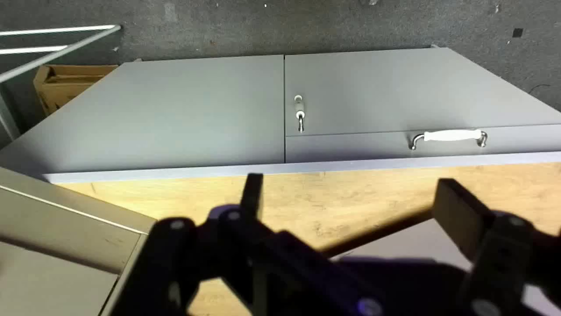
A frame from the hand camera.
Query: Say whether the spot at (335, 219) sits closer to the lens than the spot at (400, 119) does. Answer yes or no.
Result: Yes
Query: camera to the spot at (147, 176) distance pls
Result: Approx. 53 cm
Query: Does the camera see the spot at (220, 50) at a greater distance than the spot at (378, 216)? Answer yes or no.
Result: Yes
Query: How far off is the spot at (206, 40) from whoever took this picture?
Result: Approx. 122 cm
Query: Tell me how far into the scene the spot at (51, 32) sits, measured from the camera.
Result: Approx. 122 cm
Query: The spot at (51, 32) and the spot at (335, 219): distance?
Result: Approx. 131 cm
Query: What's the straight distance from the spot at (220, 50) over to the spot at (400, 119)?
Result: Approx. 83 cm
